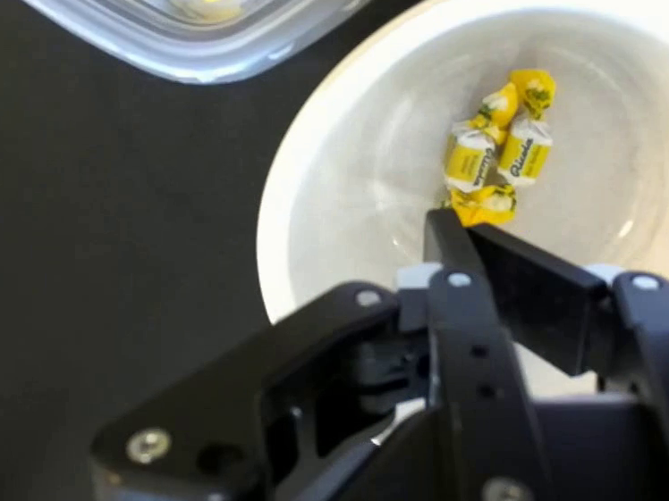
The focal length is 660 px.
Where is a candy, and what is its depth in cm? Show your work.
Location: (528, 139)
Opposite edges: (514, 184), (536, 119)
Size in the image = √((536 − 514)² + (184 − 119)²) = 69 px
True size ≈ 2.3 cm
Distance = focal length × true size ÷ size in the image = 660 × 2.3 ÷ 69 = 22.0 cm
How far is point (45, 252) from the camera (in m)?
0.273
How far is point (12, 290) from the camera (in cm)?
28.0
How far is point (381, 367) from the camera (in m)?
0.122
